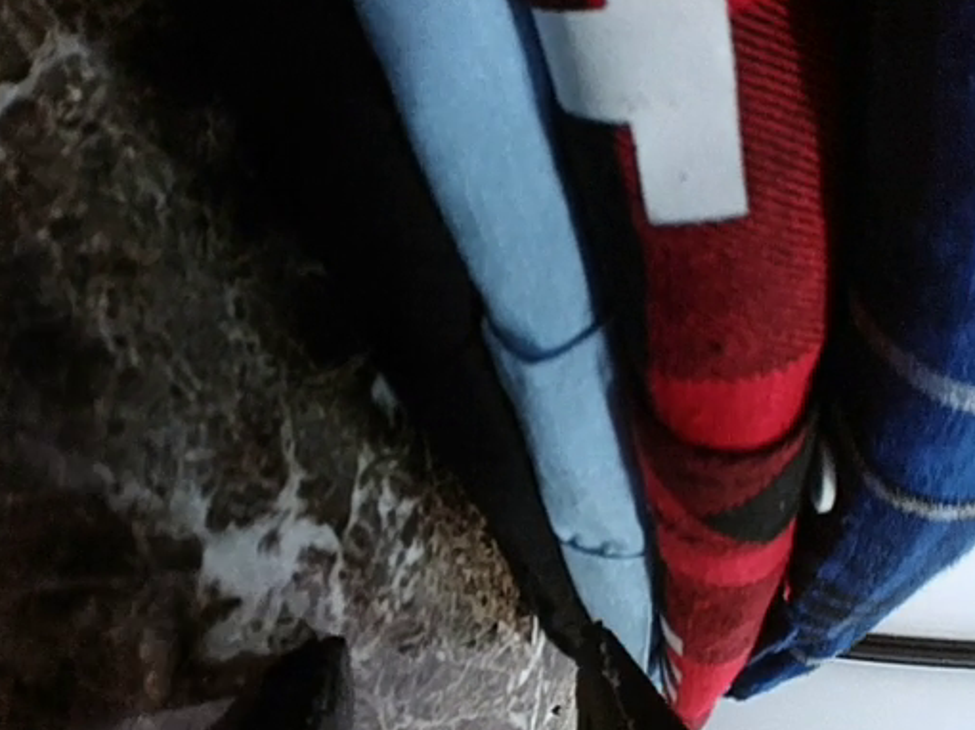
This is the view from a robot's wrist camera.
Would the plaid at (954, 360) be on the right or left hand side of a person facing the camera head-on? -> left
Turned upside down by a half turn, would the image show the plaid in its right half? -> no
